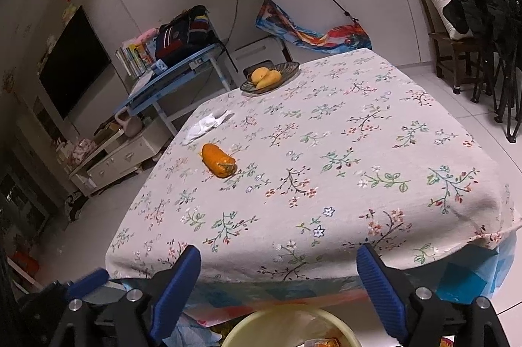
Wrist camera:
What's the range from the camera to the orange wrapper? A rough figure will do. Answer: 11 inches
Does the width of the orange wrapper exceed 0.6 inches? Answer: yes
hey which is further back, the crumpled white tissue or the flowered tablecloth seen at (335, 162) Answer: the crumpled white tissue
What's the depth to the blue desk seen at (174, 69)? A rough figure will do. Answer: 39 inches
